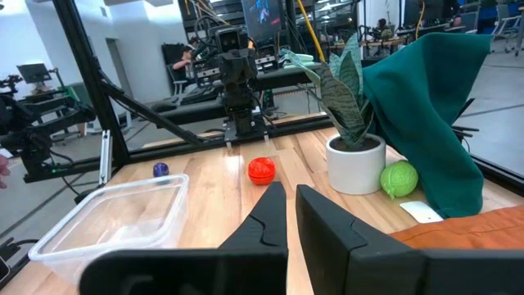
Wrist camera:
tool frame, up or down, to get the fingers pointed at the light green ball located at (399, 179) In the end effector's frame, pointing straight at the light green ball located at (399, 179) requires the gripper to move down.
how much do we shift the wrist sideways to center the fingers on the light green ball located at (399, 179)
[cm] 19.8 cm right to line up with the light green ball located at (399, 179).
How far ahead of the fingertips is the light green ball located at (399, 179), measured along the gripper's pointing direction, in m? It's 0.259 m.
